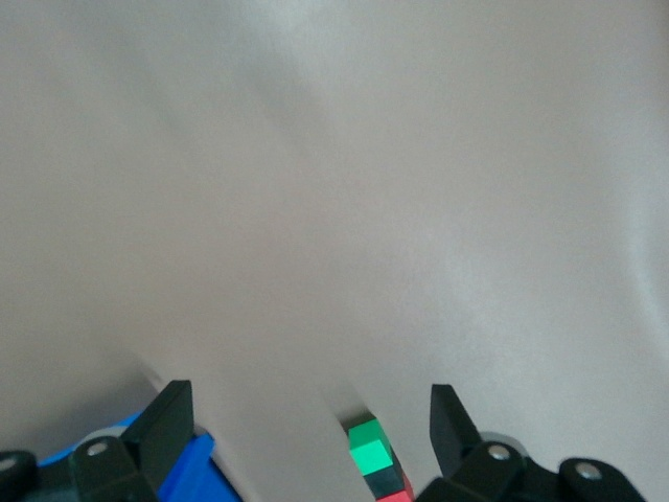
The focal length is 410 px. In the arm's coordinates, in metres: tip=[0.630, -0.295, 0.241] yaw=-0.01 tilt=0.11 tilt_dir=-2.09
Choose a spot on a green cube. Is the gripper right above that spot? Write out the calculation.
Green cube: pixel (370, 450)
Where the gripper would land: (340, 273)
Error right in the image ≈ 0.027 m
Error up in the image ≈ -0.181 m
Image right, in the arm's axes = (cos(yaw), sin(yaw)) = (cos(-0.01), sin(-0.01)) = (1.000, -0.010)
Image up, in the arm's axes = (-sin(yaw), cos(yaw)) = (0.010, 1.000)
Move = error right · image right + error up · image up = 0.027 · (1.000, -0.010) + (-0.181) · (0.010, 1.000) = (0.025, -0.181) m
New position = tip + move = (0.630, -0.295) + (0.025, -0.181) = (0.655, -0.476) m
Distance to move = √(0.025² + (-0.181)²) = 0.183 m
Lined up (within 0.02 m)? 0.183 ≥ 0.02, so no
